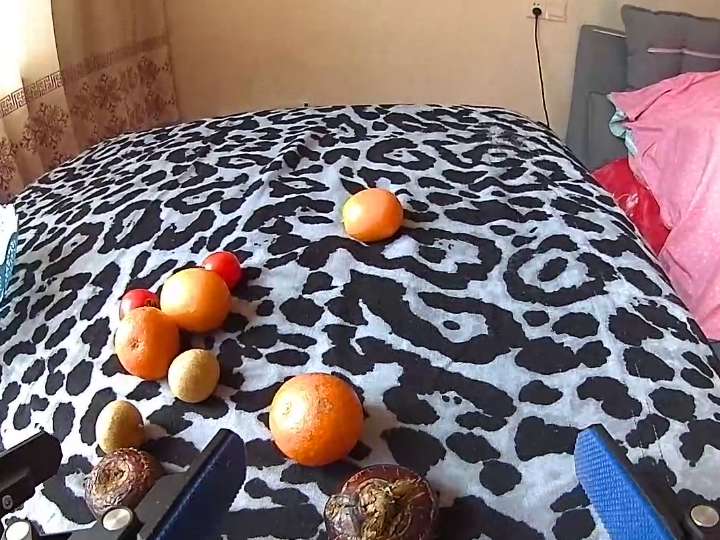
Reading the photo as a north-up map, which of the red tomato @ (226, 265) or the orange @ (315, 413) would you reach first when walking in from its northern edge?
Answer:
The red tomato.
Which way should the camera turn, right or left, for the red tomato @ (226, 265) to leave the frame before whatever is at the centre of the current view does?
Answer:
Right.
Between the red tomato @ (226, 265) and the image centre, which has the larger pixel x-coordinate, the centre or the object?
Answer:
The centre.
If a function returns true when its first argument is nearer the camera, does `check(the yellow-orange oval fruit @ (374, 211), the orange @ (315, 413))` return true?
Answer:
No.
